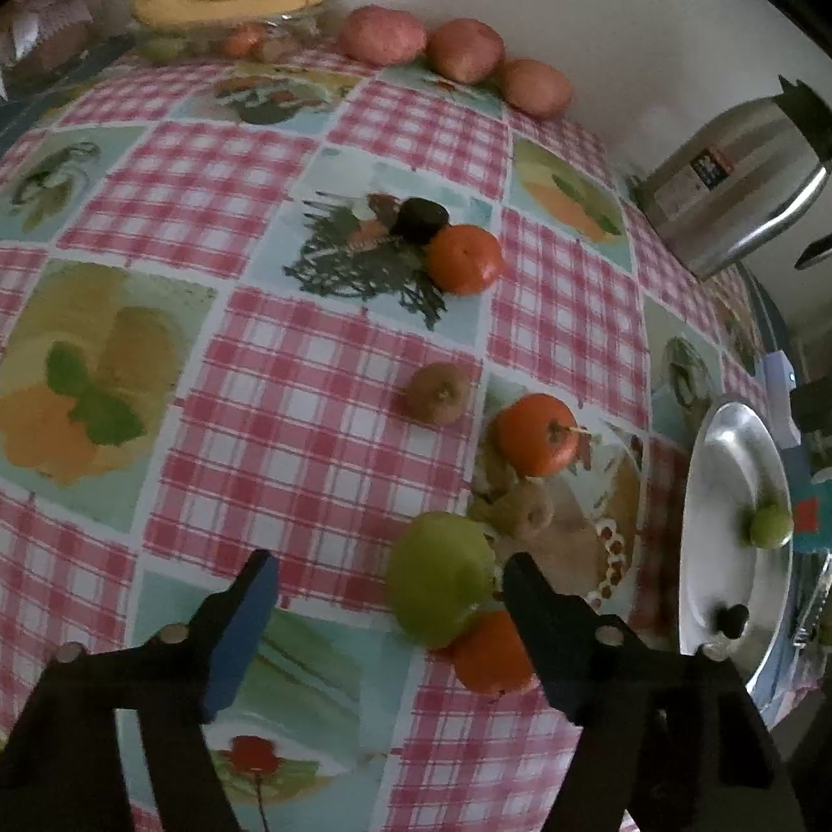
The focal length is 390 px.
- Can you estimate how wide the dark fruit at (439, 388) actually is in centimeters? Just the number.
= 2.5
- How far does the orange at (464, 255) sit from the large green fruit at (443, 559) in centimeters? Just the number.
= 13.1
